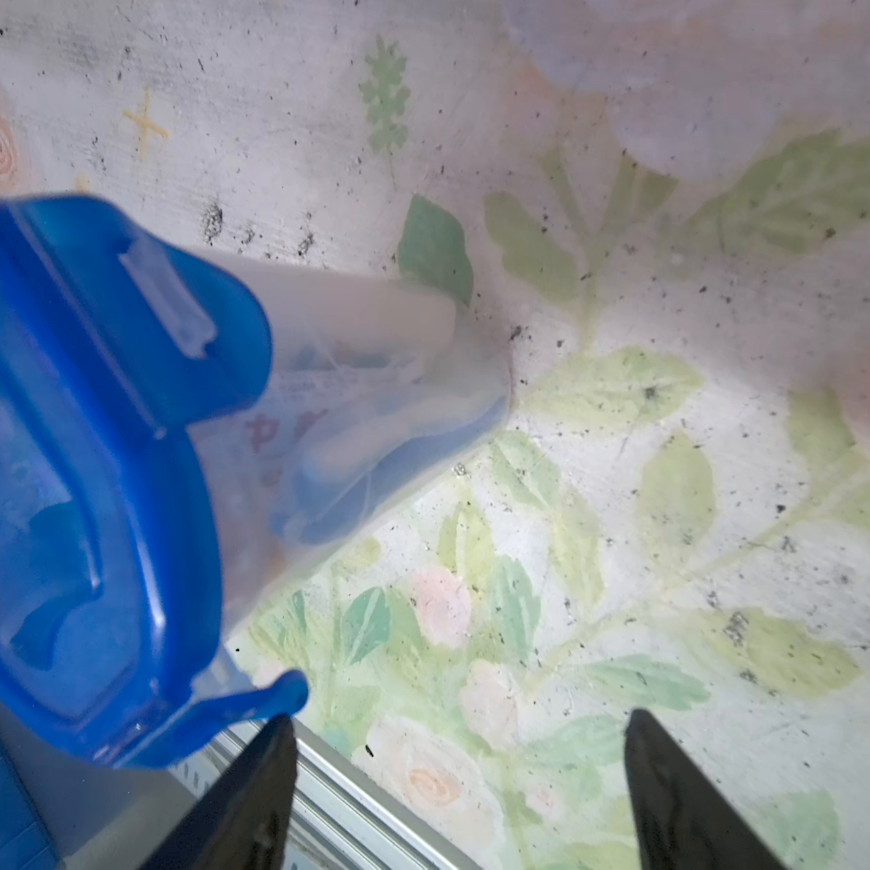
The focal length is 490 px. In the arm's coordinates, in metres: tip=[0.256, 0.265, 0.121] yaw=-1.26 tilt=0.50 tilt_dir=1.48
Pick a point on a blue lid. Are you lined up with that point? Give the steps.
Blue lid: at (27, 323)
Where the gripper would land: (589, 516)
Offset right in the image ≈ -0.054 m
Offset up in the image ≈ 0.072 m
Image right, in the arm's axes = (cos(yaw), sin(yaw)) = (cos(-1.26), sin(-1.26)) = (0.306, -0.952)
Image up, in the arm's axes = (-sin(yaw), cos(yaw)) = (0.952, 0.306)
Move = offset right × image right + offset up × image up = -0.054 × (0.306, -0.952) + 0.072 × (0.952, 0.306) = (0.052, 0.073) m
Target = tip + move = (0.256, 0.265) + (0.052, 0.073) = (0.308, 0.338) m
Distance to move = √(0.052² + 0.073²) = 0.090 m
Lined up (within 0.02 m)? 0.090 ≥ 0.02, so no
